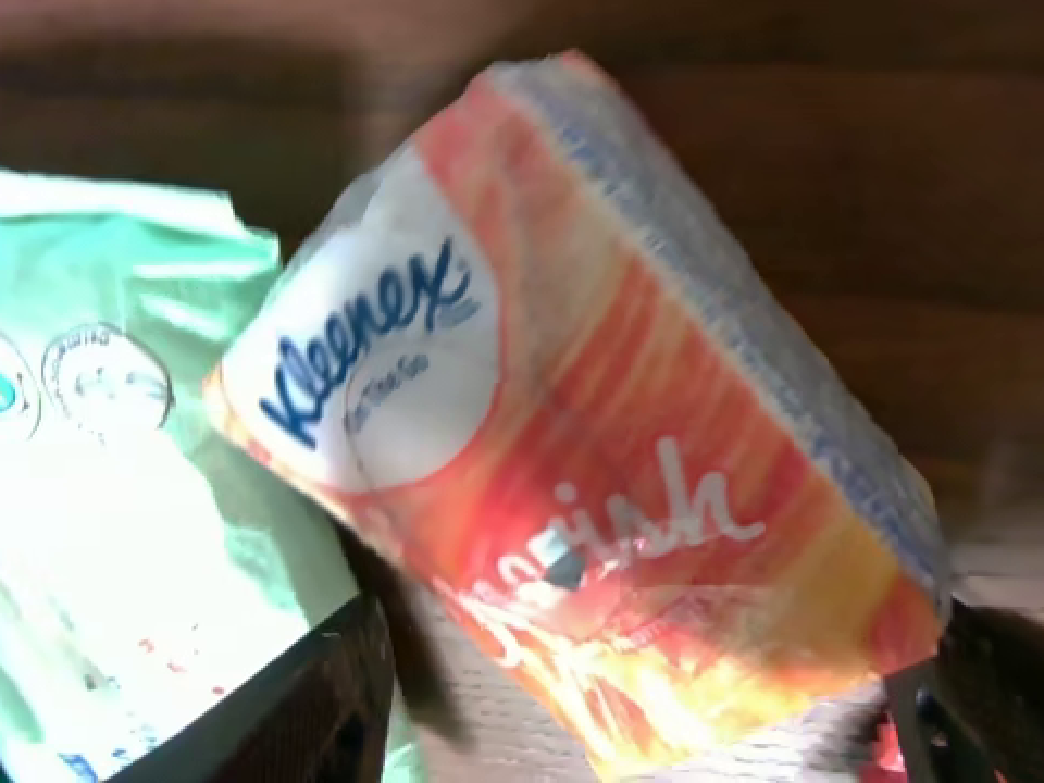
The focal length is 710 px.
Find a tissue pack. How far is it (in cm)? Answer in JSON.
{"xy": [575, 436], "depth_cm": 6.5}
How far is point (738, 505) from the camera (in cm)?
6.7
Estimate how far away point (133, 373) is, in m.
0.076
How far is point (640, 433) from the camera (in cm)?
6.5
